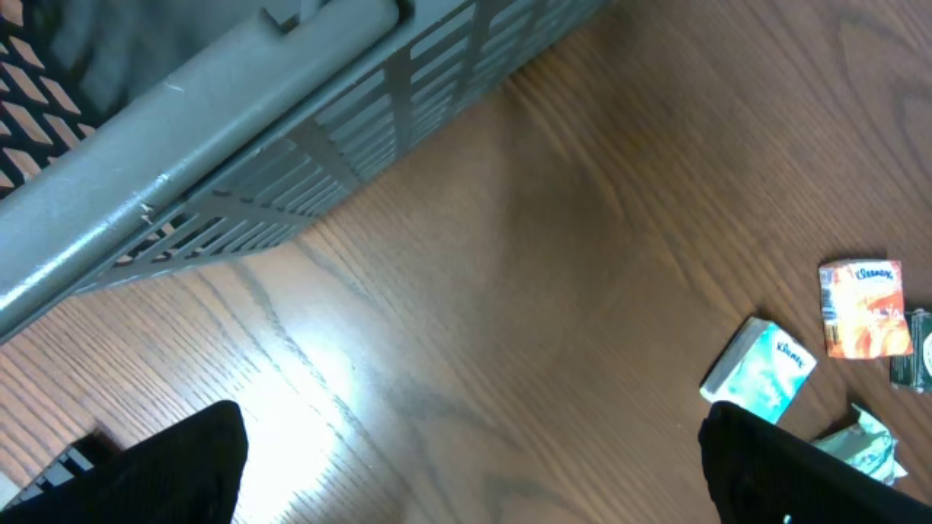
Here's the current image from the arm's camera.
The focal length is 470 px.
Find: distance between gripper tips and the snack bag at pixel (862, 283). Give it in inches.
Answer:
15.5 inches
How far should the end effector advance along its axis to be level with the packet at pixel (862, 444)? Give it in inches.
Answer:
7.4 inches
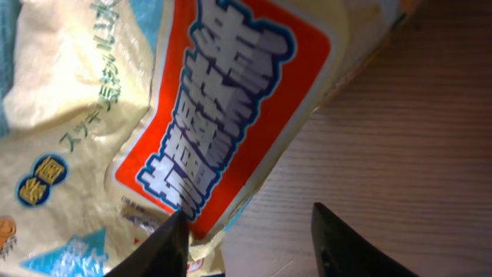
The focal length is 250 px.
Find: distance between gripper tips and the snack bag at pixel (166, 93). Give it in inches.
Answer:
2.3 inches
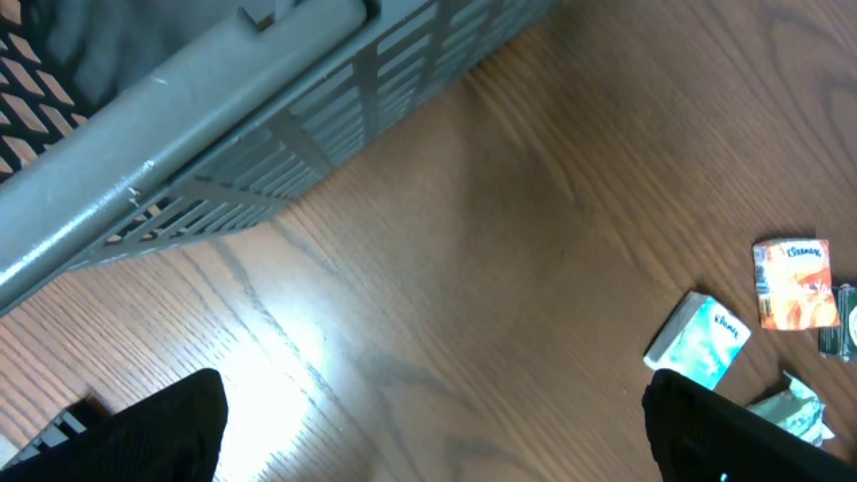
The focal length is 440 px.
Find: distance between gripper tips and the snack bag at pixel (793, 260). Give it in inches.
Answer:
15.5 inches
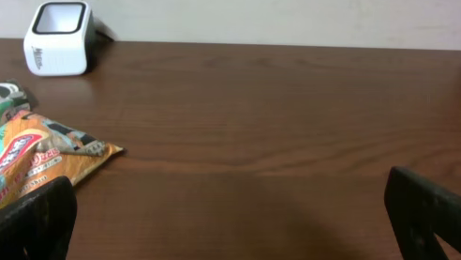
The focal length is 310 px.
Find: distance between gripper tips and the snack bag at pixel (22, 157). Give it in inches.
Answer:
9.9 inches
